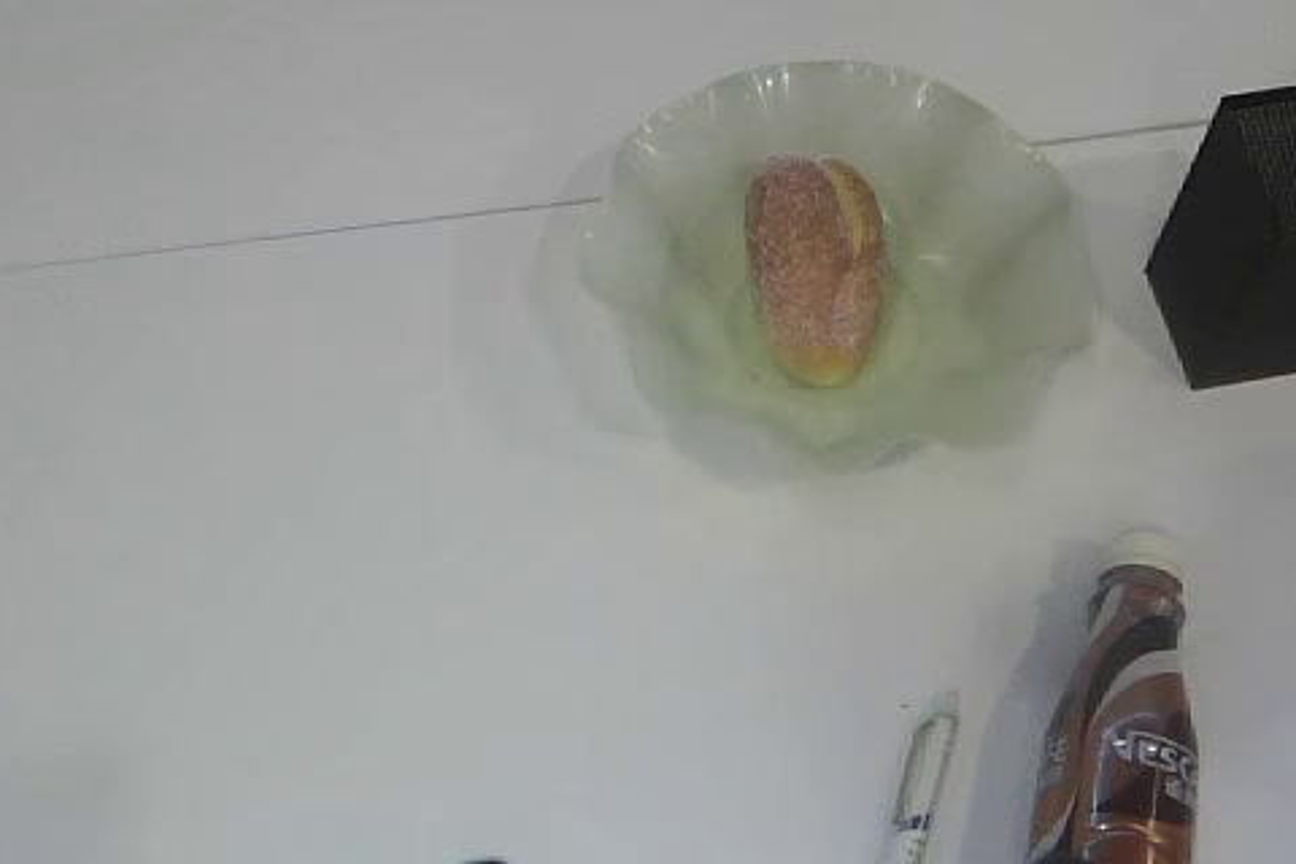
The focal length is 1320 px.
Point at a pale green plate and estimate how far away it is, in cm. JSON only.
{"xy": [989, 298], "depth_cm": 60.9}
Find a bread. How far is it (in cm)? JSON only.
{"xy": [814, 222], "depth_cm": 56.5}
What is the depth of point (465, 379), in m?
0.607
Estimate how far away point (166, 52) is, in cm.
68.4
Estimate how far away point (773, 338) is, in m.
0.582
